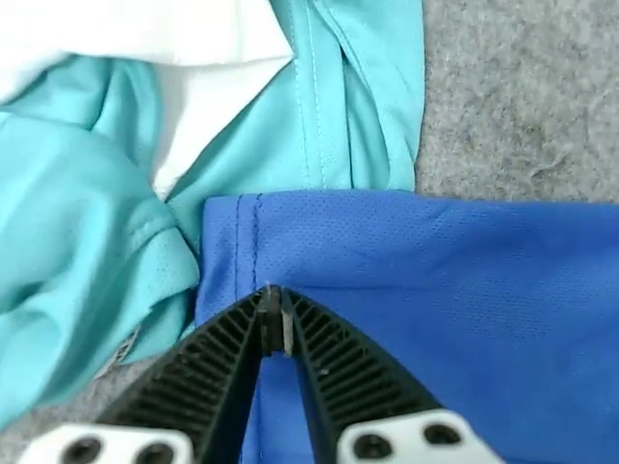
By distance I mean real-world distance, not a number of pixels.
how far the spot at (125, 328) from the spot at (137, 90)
69 mm.

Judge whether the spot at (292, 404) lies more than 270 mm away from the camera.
Nope.

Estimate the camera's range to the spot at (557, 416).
140 mm.

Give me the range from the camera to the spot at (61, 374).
119 mm.

